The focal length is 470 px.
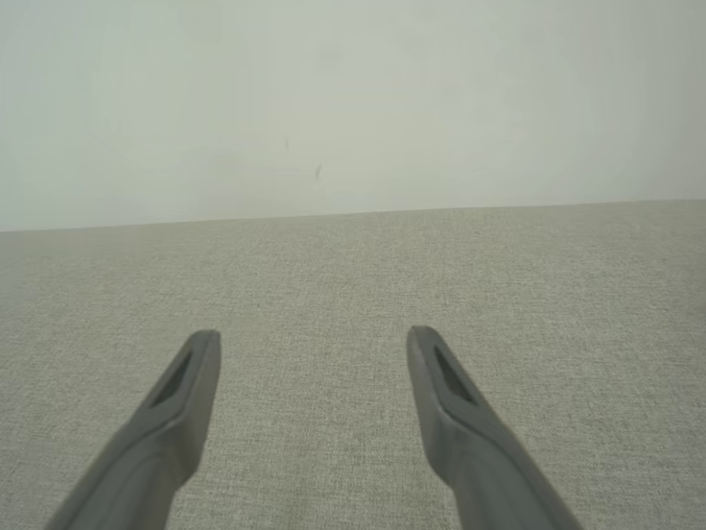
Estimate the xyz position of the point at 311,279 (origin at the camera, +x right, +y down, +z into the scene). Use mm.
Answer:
(-28, 10, 321)

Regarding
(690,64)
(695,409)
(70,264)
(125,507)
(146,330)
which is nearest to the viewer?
(125,507)

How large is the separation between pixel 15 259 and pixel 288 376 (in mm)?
330

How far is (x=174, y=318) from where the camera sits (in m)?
0.293

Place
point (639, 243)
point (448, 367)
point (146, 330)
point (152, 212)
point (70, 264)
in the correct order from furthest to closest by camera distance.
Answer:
1. point (152, 212)
2. point (70, 264)
3. point (639, 243)
4. point (146, 330)
5. point (448, 367)

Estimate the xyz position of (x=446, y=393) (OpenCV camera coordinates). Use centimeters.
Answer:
(1.8, 2.4, 8.7)

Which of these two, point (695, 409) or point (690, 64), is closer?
point (695, 409)

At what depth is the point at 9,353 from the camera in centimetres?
27.4

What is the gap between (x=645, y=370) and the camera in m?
0.224

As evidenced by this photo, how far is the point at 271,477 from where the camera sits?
18.4cm

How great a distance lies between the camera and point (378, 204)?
0.597 metres

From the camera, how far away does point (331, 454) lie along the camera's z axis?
7.58 inches

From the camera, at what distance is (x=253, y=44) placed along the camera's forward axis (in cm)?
53.7

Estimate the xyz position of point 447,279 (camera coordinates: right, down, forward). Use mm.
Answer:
(61, 10, 308)

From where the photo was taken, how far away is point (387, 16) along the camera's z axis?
1.690ft

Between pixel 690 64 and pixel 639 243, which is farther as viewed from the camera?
pixel 690 64

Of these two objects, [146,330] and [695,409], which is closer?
[695,409]

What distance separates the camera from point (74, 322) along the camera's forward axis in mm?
299

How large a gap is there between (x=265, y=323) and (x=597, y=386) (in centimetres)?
17.9

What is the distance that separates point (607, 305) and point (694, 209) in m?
0.205

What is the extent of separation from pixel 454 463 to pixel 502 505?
1.4 cm

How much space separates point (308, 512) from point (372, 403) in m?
0.061

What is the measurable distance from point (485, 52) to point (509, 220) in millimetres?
215
